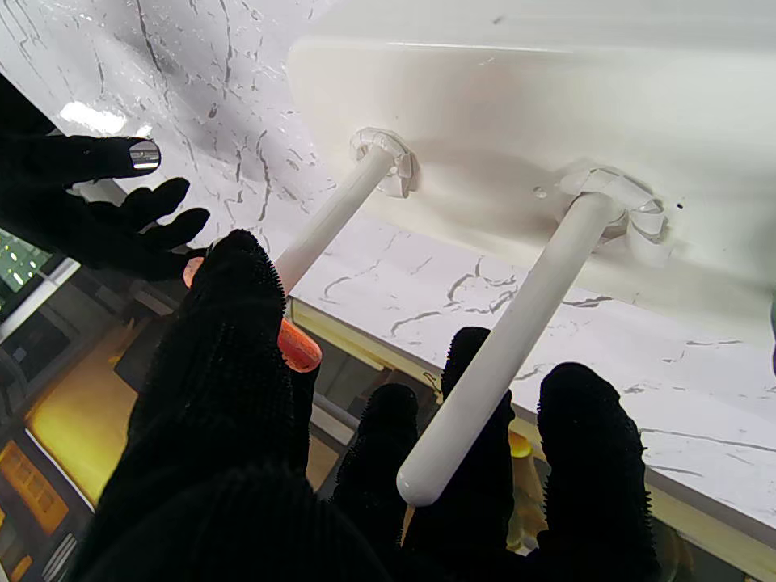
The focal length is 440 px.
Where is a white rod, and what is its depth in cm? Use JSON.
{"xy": [447, 439], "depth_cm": 9.6}
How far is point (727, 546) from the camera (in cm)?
46.5
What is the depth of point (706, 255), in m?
0.107
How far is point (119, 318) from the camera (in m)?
1.066
